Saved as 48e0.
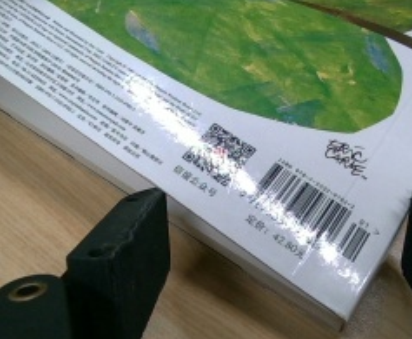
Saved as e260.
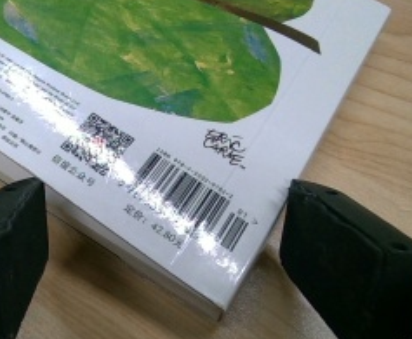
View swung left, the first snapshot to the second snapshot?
no
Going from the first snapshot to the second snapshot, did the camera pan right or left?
right
